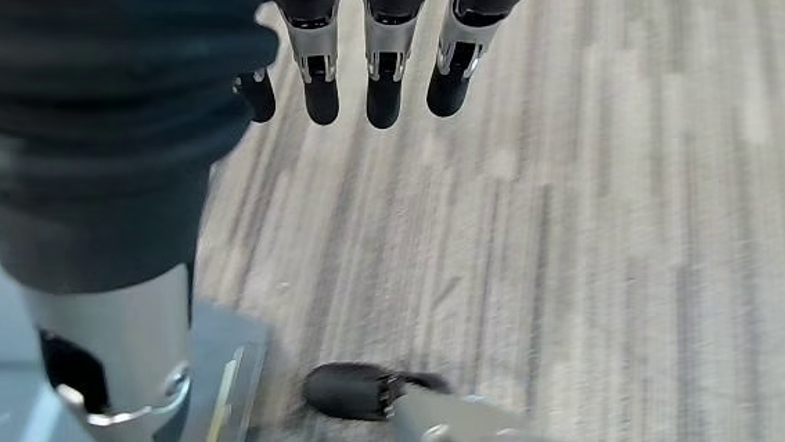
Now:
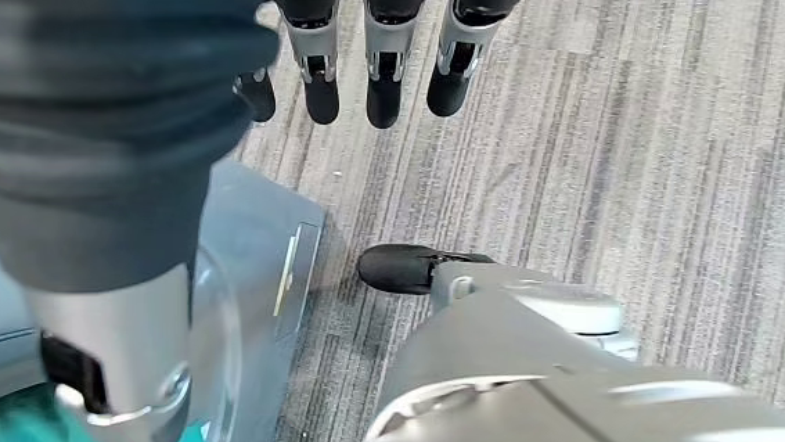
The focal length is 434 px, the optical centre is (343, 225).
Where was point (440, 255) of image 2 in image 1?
[393, 376]
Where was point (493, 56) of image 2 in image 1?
[432, 175]
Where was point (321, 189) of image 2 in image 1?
[267, 300]
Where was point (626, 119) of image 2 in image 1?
[554, 237]
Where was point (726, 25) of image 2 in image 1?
[629, 157]
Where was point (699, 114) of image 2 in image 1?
[618, 233]
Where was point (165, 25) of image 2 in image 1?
on the gripper
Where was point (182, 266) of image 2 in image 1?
on the gripper
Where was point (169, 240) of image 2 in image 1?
on the gripper
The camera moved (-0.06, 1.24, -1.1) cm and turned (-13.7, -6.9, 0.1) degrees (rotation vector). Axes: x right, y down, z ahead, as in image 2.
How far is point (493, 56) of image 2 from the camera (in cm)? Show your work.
Match in image 1: (432, 175)
Lens distortion: small
Without the rotation = (432, 175) rotated by (13.7, 6.9, -0.1) degrees = (495, 61)
Parallax in y = 61 - 56 = 5 px, too small to triangulate
Depth ≈ 58.6 cm
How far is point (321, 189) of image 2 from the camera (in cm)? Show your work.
Match in image 1: (267, 300)
Lens distortion: small
Without the rotation = (267, 300) rotated by (13.7, 6.9, -0.1) degrees = (321, 195)
Parallax in y = 195 - 189 = 6 px, too small to triangulate
Depth ≈ 59.3 cm
